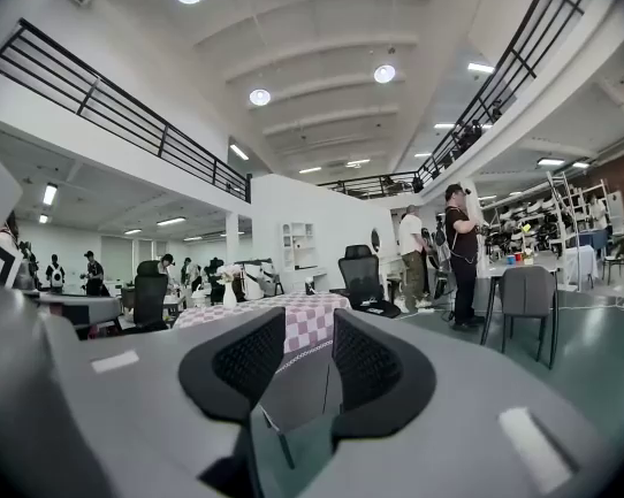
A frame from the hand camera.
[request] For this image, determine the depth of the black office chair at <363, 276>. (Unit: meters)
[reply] 2.111 m
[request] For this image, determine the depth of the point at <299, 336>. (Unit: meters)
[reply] 1.068 m
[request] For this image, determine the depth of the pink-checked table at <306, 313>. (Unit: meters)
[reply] 1.107 m
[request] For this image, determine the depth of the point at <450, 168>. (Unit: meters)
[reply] 3.435 m
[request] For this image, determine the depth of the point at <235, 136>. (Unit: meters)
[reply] 4.262 m
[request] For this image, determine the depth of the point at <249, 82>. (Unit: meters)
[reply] 3.433 m
